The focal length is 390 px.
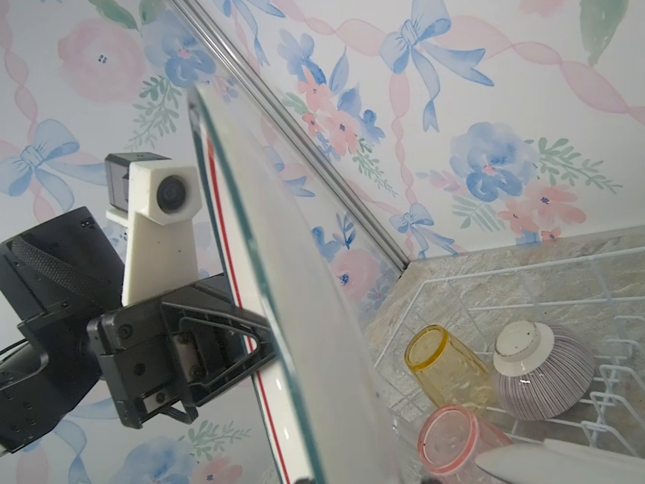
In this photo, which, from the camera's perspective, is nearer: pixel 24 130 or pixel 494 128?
pixel 494 128

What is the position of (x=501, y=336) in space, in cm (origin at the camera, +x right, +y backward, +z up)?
(20.1, -41.0, -9.9)

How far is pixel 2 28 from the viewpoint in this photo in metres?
0.750

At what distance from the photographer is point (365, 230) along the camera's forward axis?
38.88 inches

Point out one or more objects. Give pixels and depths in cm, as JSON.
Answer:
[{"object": "ribbed purplish bowl", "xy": [541, 372], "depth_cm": 35.9}, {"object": "pink tumbler", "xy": [447, 439], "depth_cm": 32.9}, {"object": "yellow tumbler", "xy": [444, 366], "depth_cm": 42.1}]

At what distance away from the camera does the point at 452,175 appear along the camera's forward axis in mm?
699

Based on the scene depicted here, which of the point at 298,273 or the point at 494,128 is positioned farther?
the point at 494,128

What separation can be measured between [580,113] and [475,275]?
0.876ft

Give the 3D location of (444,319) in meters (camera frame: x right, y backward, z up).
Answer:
(0.217, -0.665, -0.131)

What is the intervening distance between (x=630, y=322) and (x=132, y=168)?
0.489 metres

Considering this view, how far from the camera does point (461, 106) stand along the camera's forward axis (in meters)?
0.595

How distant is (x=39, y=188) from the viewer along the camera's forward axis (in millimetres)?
733

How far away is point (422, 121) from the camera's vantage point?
67.0 cm

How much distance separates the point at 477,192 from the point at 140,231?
1.924ft

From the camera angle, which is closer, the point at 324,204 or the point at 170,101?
the point at 170,101

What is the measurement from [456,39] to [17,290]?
0.541 metres

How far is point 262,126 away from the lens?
92.0 cm

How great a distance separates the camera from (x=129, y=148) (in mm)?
803
